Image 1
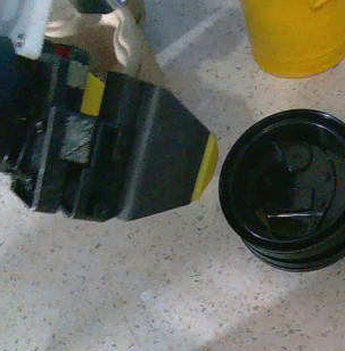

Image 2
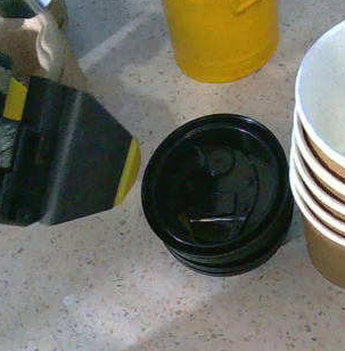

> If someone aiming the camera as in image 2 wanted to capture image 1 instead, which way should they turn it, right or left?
left
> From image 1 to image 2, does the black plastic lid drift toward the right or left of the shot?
left
